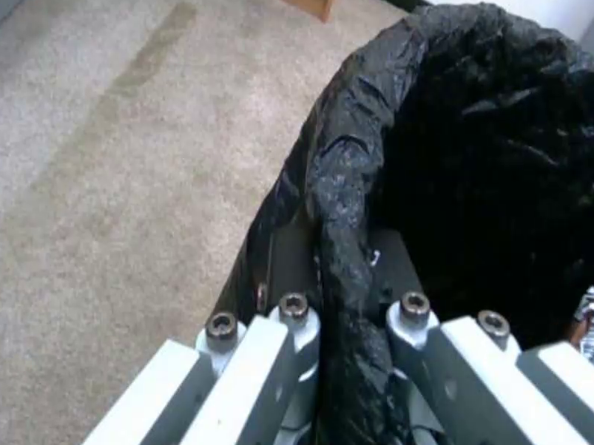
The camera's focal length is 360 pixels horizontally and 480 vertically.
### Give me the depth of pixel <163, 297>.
The distance between the lens and pixel <163, 297> is 0.39 metres.

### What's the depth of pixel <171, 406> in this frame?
The z-distance from the camera to pixel <171, 406> is 0.06 metres.

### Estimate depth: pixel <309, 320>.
The range from the camera to pixel <309, 320> is 0.08 metres.

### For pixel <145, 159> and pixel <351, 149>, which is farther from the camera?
Of pixel <145, 159> and pixel <351, 149>, the camera is farther from pixel <145, 159>.

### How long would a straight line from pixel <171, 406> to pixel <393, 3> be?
A straight line from pixel <171, 406> to pixel <393, 3> would be 1.31 metres long.

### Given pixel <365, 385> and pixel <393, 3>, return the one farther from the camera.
When pixel <365, 385> and pixel <393, 3> are compared by camera distance, the farther is pixel <393, 3>.

